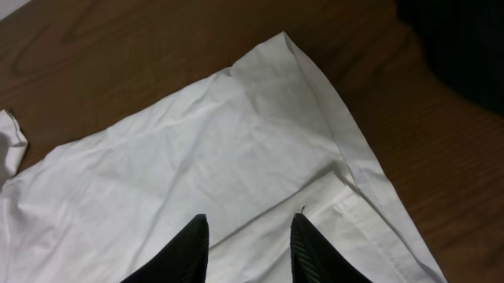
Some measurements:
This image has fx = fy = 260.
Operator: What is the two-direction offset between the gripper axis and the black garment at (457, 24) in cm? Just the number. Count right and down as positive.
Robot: (+16.5, -7.1)
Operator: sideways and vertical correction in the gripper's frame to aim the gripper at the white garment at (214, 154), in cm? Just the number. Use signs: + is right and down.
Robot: (-3.8, +5.5)
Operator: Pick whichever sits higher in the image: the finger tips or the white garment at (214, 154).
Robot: the white garment at (214, 154)
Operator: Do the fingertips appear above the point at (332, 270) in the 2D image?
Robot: yes
